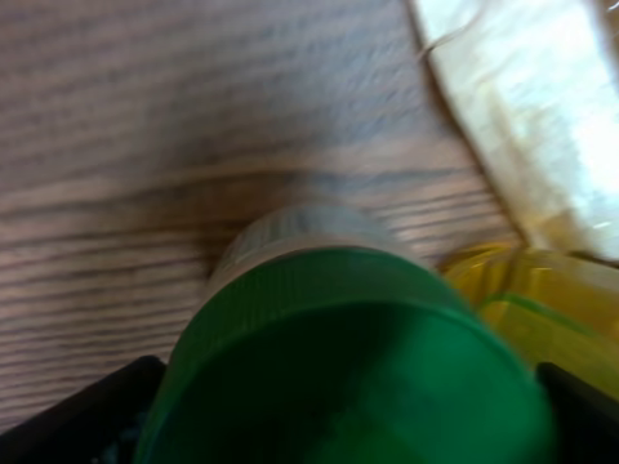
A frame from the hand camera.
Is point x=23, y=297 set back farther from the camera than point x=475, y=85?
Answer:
Yes
